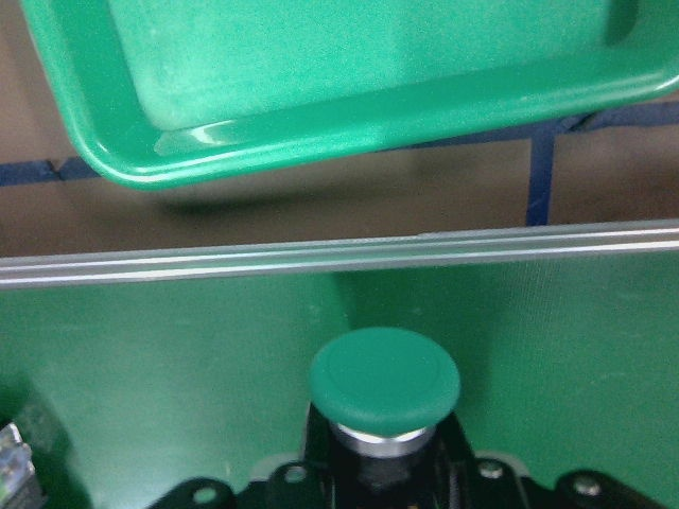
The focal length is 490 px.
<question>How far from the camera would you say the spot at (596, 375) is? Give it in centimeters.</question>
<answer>It's about 18.0 centimeters away.</answer>
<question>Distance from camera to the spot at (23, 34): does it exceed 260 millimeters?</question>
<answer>No.</answer>
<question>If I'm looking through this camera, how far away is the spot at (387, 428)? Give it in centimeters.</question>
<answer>Around 12.1 centimeters.</answer>
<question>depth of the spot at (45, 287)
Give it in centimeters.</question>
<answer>I'd estimate 16.7 centimeters.</answer>
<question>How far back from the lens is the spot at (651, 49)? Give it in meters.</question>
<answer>0.191 meters, roughly.</answer>
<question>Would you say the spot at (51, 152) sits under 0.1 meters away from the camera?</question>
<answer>No.</answer>
